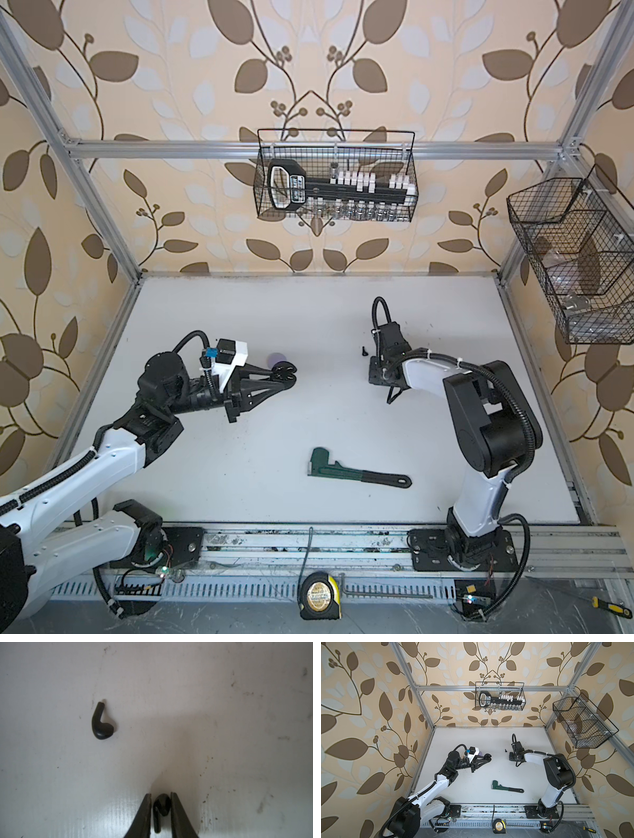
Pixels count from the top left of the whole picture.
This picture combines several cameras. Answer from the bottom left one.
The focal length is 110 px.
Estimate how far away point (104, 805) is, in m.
0.101
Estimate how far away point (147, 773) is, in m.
0.100
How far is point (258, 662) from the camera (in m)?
0.097
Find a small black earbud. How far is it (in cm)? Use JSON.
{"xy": [160, 808], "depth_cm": 9.3}
